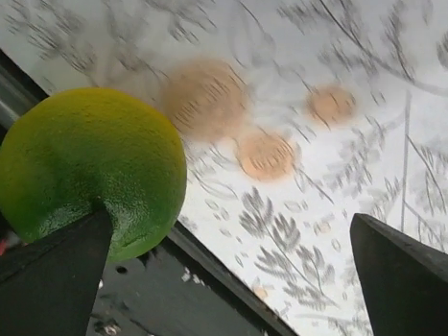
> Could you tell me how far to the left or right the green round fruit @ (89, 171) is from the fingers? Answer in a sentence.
In the left-right direction, the green round fruit @ (89, 171) is displaced from the claw by 5 centimeters to the left.
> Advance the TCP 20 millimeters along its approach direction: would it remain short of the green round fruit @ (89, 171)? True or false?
False.
